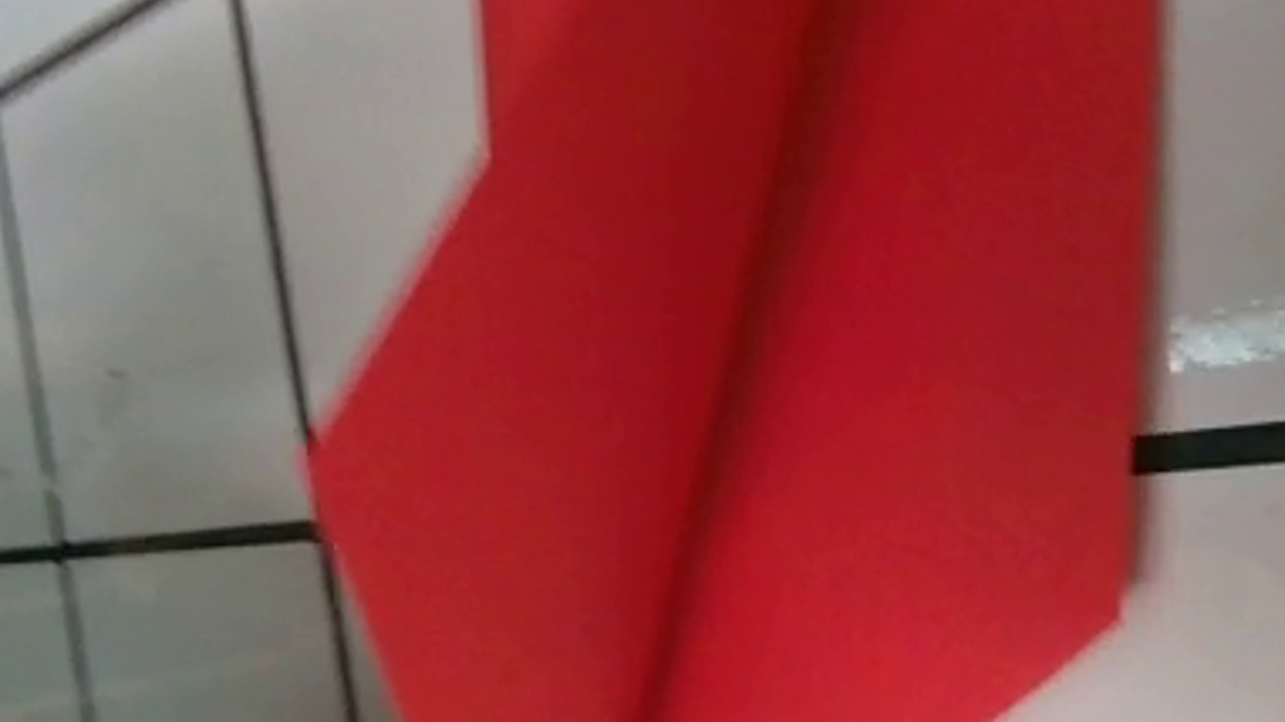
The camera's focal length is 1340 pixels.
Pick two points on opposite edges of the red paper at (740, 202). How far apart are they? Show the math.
True size ≈ 6.6 cm
Edge pixels: (495, 144), (1141, 298)
Size in the image = √((1141 − 495)² + (298 − 144)²) = 664 px
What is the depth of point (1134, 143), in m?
0.133
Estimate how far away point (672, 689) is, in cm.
17.0
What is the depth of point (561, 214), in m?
0.128
